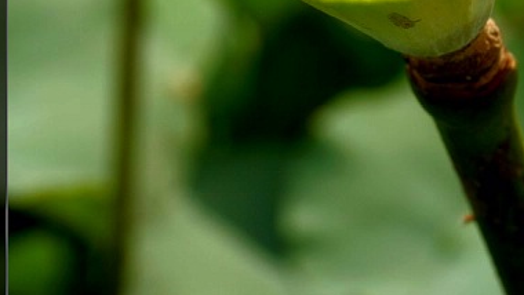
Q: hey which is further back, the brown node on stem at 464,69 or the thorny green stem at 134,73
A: the thorny green stem
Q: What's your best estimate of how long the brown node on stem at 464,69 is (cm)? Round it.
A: 3 centimeters
